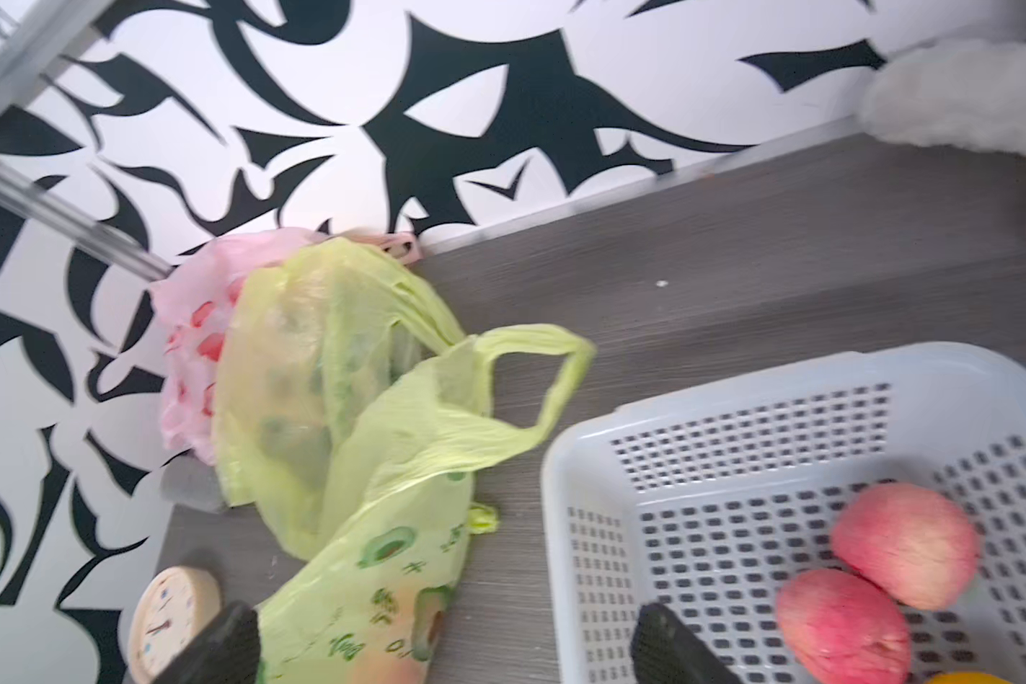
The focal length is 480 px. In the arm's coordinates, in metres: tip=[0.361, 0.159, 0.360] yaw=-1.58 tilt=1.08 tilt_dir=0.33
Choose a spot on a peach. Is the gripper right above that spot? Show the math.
Peach: at (904, 535)
Spot straight below the gripper: (710, 643)
Error right in the image ~ 0.121 m
Error up in the image ~ 0.050 m
Image right, in the arm's axes = (cos(yaw), sin(yaw)) = (cos(-1.58), sin(-1.58)) = (-0.009, -1.000)
Image up, in the arm's axes = (-sin(yaw), cos(yaw)) = (1.000, -0.009)
Move = error right * image right + error up * image up = 0.121 * (-0.009, -1.000) + 0.050 * (1.000, -0.009) = (0.049, -0.121) m
Goal = tip + move = (0.361, 0.159) + (0.049, -0.121) = (0.410, 0.038) m
Length of the move = sqrt(0.049**2 + (-0.121)**2) = 0.131 m
Lined up (within 0.02 m)? 0.131 >= 0.02, so no
